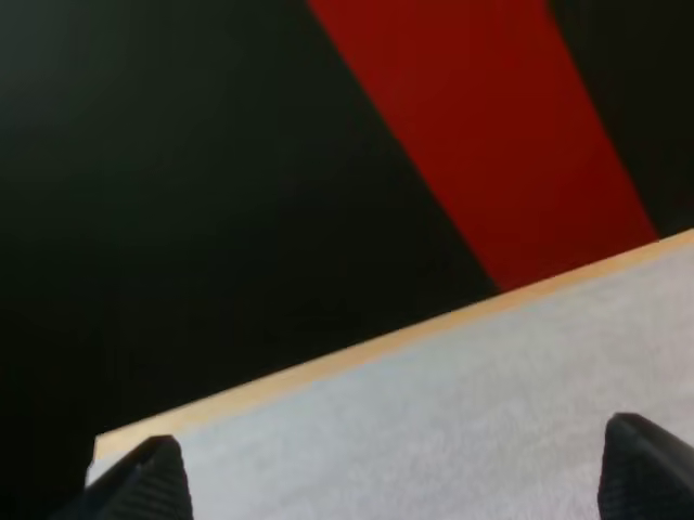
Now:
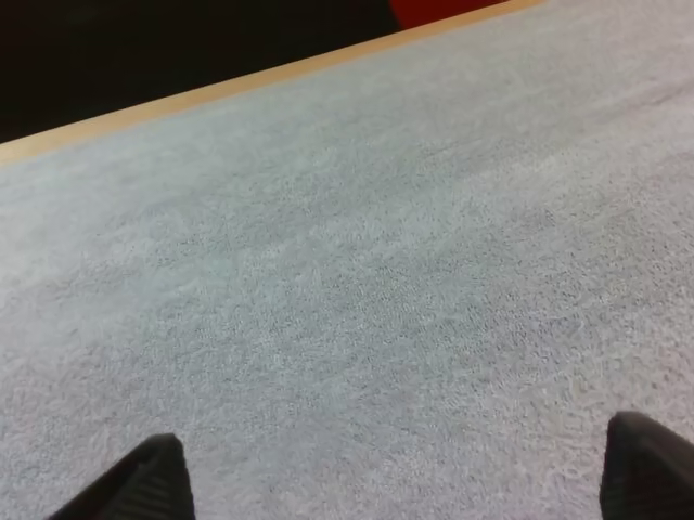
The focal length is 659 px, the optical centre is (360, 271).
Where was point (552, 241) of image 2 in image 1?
out of view
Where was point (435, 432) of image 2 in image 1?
out of view
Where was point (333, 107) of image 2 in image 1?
[433, 383]
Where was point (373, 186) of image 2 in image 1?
[477, 477]
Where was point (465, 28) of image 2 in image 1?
[546, 298]
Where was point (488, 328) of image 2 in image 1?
out of view
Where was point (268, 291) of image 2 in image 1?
out of view
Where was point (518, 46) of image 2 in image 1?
[598, 319]
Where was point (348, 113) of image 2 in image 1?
[447, 390]
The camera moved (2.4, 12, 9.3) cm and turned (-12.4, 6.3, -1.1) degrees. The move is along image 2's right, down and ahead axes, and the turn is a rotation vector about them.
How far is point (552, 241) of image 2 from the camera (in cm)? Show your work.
Match in image 1: out of view, so can't triangulate
Depth by eye ≈ 45.3 cm
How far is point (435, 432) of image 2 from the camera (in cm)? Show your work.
Match in image 1: out of view, so can't triangulate
Depth by eye ≈ 35.7 cm
